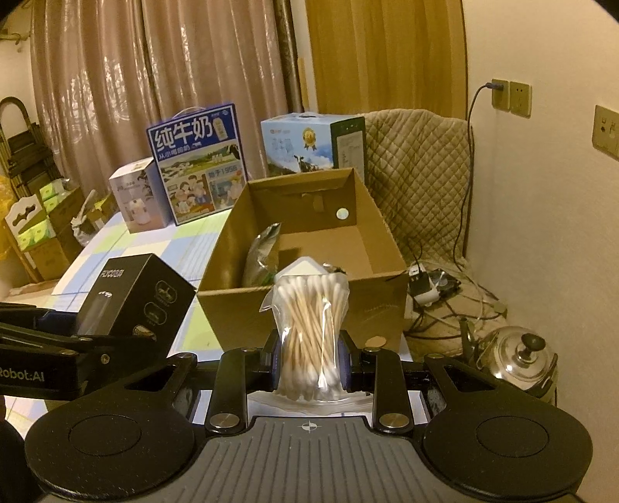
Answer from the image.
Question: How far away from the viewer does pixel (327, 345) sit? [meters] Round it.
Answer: 0.13 m

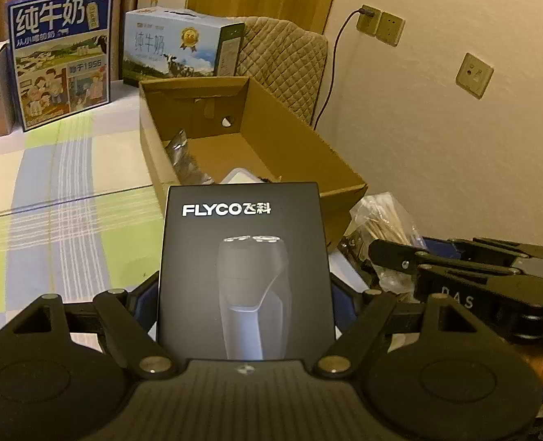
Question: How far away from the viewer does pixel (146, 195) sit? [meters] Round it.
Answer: 0.44 m

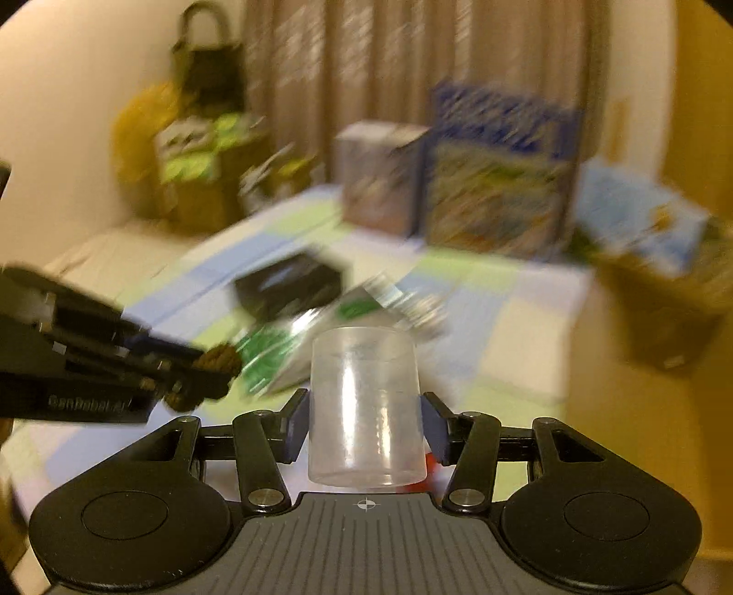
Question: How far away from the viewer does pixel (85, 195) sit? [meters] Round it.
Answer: 1.13 m

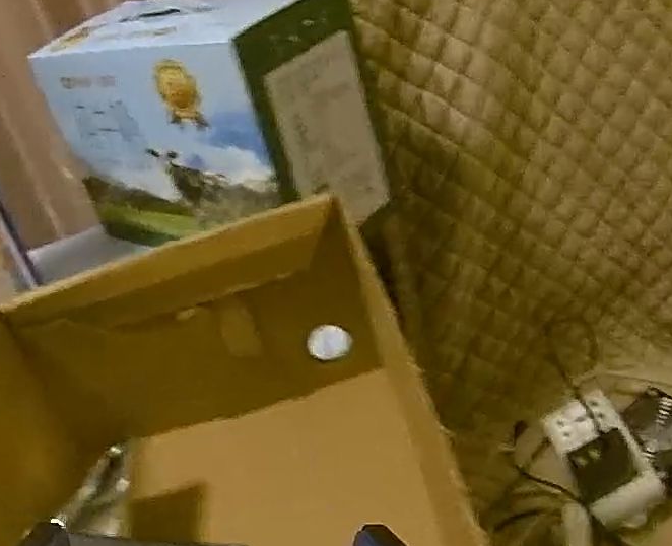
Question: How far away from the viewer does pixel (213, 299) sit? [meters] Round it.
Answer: 0.43 m

